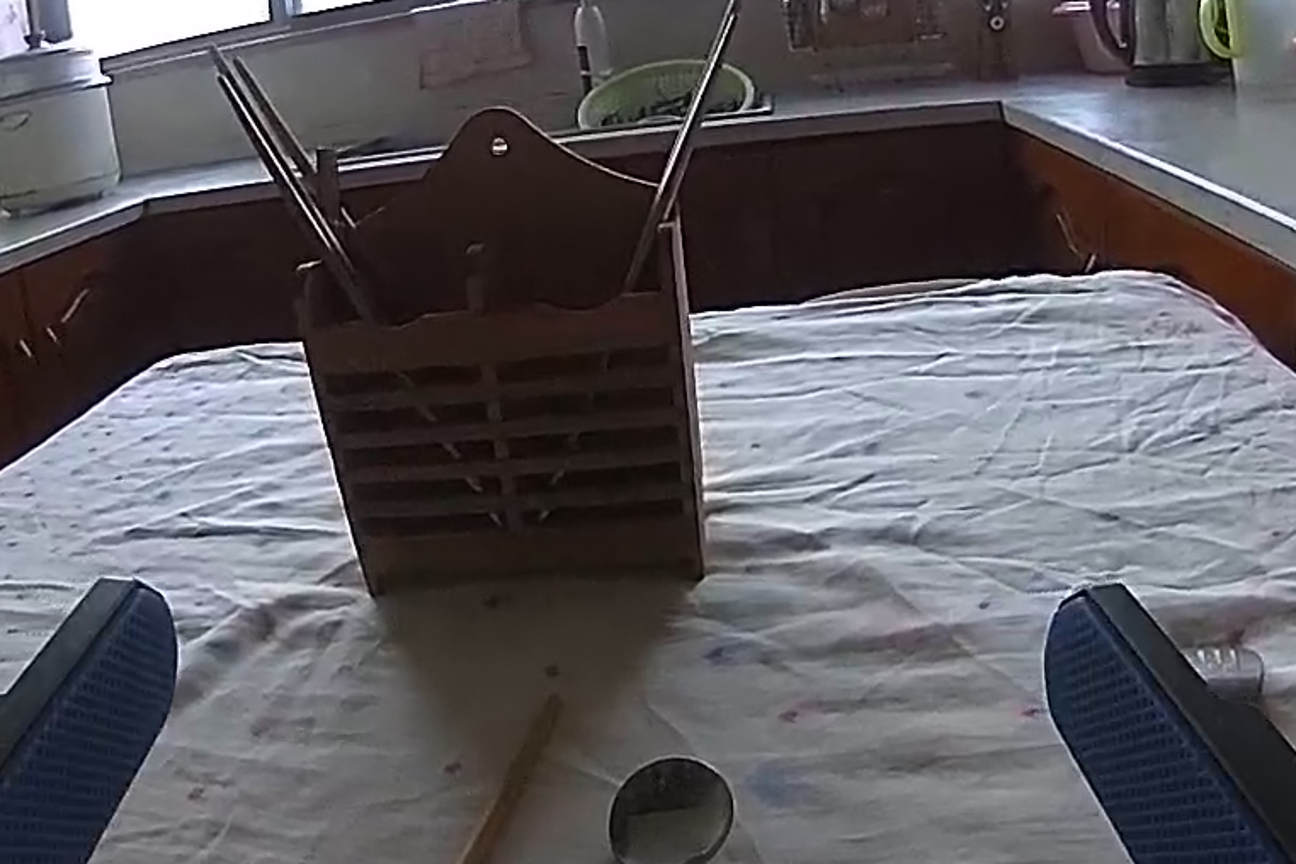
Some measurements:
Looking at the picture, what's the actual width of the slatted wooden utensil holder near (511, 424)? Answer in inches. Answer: 5.6
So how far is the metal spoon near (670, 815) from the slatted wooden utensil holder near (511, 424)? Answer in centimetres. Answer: 17.2
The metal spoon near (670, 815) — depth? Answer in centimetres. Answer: 24.5
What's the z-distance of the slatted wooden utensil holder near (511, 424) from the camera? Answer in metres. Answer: 0.386
